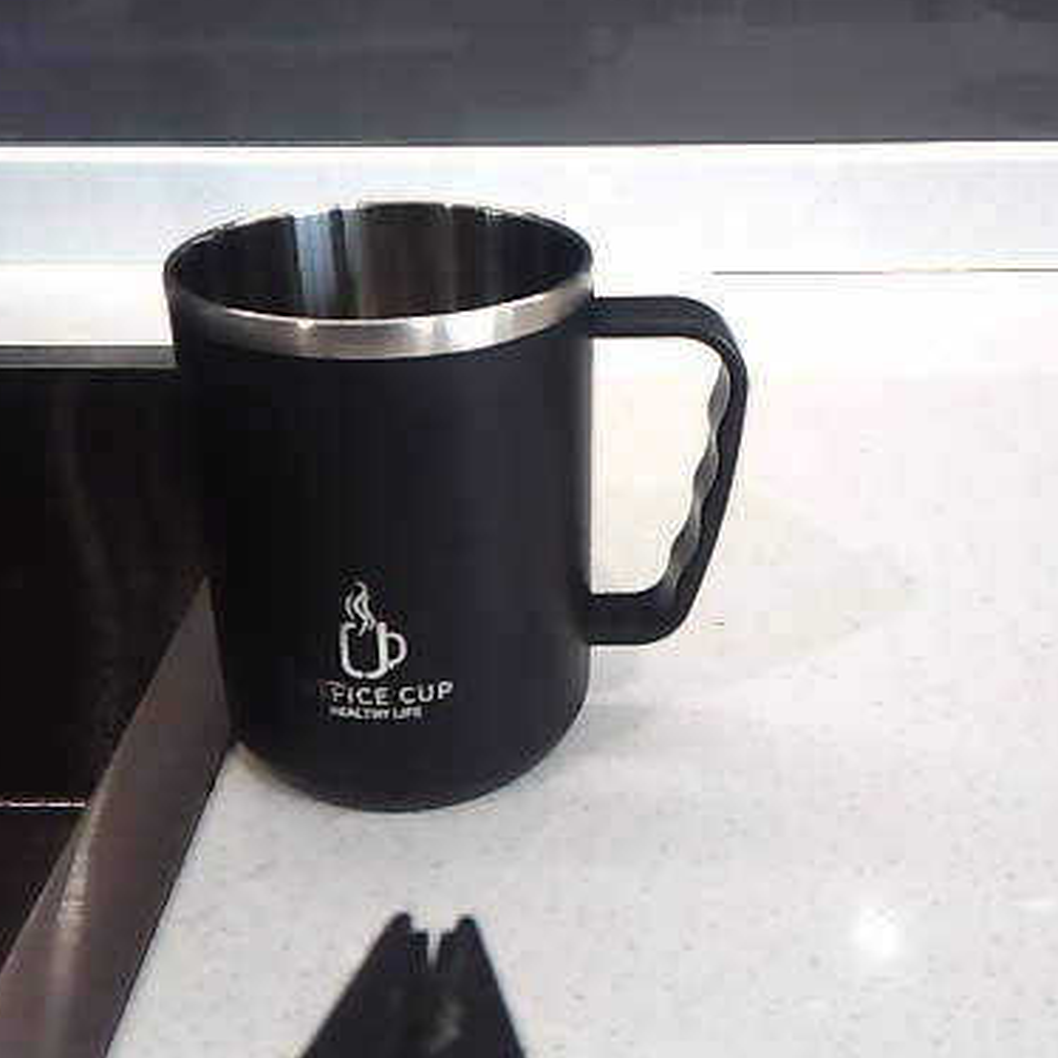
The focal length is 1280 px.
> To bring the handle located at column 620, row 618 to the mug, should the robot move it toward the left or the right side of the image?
Left
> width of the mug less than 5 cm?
No
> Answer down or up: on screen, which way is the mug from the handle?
Up
